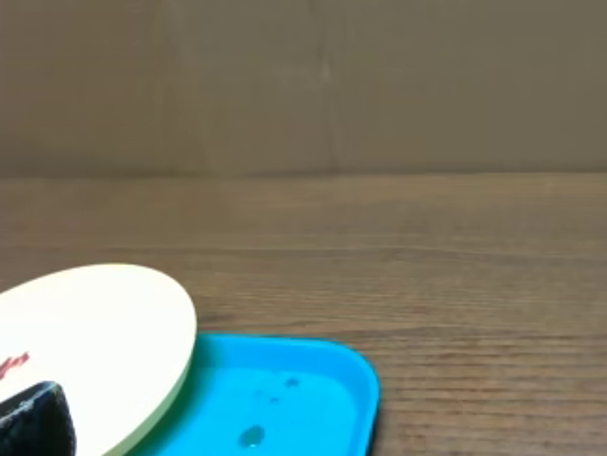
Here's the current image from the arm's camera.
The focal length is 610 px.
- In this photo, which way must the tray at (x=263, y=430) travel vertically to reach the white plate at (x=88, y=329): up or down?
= up
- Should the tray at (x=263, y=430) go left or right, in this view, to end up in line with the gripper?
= right
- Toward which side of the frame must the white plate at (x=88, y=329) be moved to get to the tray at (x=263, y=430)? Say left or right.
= right
